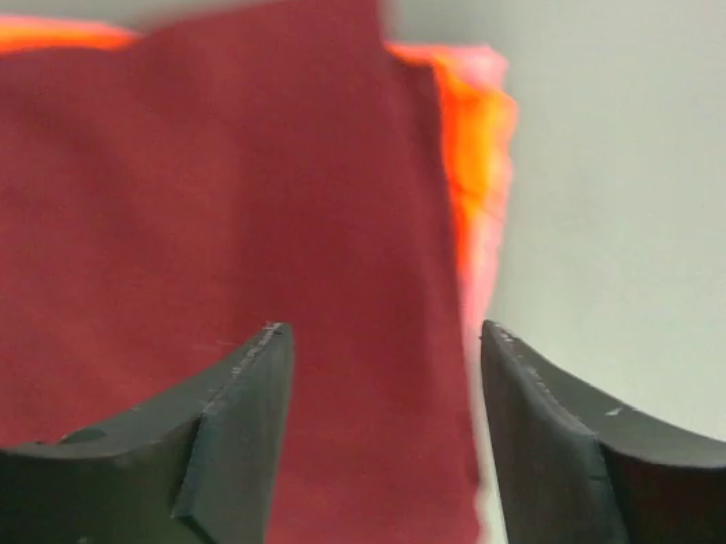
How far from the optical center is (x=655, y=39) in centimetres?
24.6

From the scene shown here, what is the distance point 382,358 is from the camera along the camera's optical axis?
0.711ft

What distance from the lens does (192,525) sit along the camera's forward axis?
7.6 centimetres

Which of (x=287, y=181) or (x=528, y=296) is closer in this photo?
(x=287, y=181)

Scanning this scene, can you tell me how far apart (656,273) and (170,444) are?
24.3 cm

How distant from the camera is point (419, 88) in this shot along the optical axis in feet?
0.72

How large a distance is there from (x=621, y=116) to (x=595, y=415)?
21.0cm

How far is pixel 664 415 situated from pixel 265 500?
21.1 cm

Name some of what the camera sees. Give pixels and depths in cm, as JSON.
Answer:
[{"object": "maroon shirt", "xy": [196, 211], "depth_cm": 22.1}]

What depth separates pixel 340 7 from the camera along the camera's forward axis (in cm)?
21.3

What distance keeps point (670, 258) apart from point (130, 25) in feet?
0.93

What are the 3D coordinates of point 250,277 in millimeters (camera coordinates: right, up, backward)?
(-46, -2, -221)

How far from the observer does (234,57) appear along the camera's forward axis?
217 millimetres

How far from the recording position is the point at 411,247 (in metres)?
0.21

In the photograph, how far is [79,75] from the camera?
22.3cm

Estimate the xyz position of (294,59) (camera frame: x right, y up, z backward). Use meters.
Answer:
(-0.028, 0.085, -0.215)

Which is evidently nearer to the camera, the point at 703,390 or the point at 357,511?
the point at 357,511
